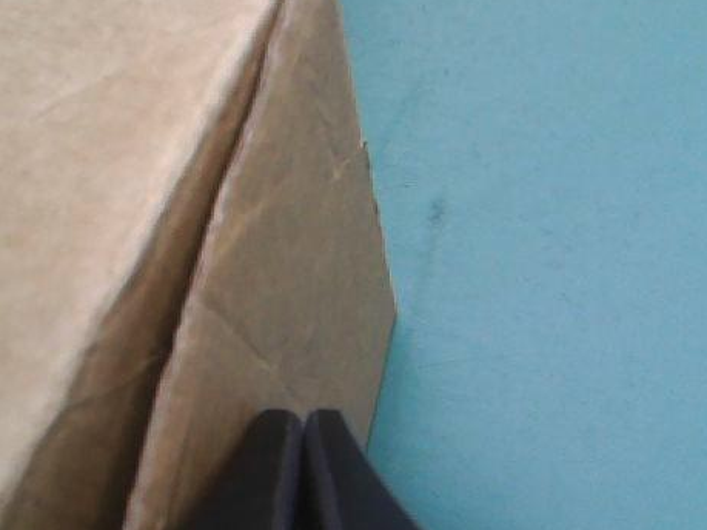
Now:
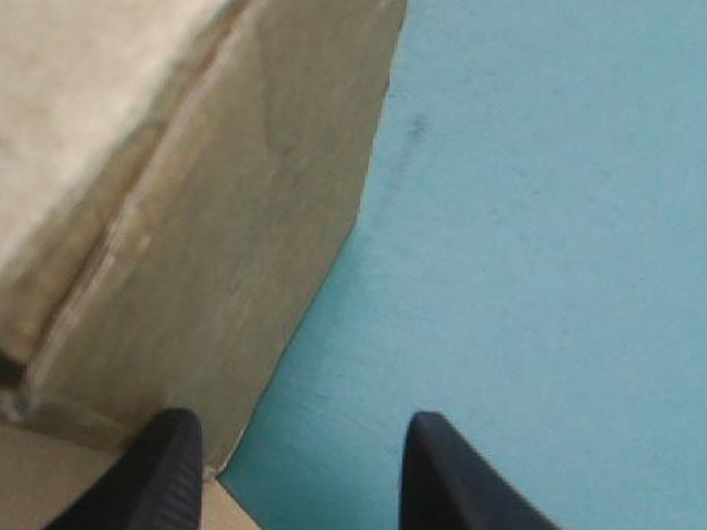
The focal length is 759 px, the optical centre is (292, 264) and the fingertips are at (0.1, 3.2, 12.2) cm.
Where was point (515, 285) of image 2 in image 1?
[566, 347]
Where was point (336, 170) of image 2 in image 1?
[350, 304]
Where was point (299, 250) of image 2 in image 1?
[340, 384]
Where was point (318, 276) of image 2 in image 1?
[372, 385]
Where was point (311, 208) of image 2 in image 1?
[337, 349]
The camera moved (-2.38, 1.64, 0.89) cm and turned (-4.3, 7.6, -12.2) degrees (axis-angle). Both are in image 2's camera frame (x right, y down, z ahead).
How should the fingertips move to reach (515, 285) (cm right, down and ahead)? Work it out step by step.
In image 1: (566, 347)
Lens distortion: small
Without the rotation = (566, 347) rotated by (4.3, -7.6, 12.2) degrees = (439, 331)
Disparity in x = 439 - 515 = -76 px
Pixels from centre = 439 - 292 = 147 px
Depth = (focal length * move right - pixels from centre * move ahead) / disparity = (759 * (-2.38) - 147 * 0.89) / (-76) = (-1806.42 - 130.83) / (-76) = -1937.25 / (-76) = 25.5 cm
Right of the camera = (x - centre x) * depth / focal length = (515 - 292) * 25.5 / 759 = 7.5 cm
Down from the camera = (y - centre y) * depth / focal length = (285 - 264) * 25.5 / 759 = 0.7 cm
From the fingertips = (right, down, depth) - fingertips = (7.5, 0.7, 25.5) - (0.1, 3.2, 12.2) = (7.4, -2.5, 13.3) cm
Between the fingers? no
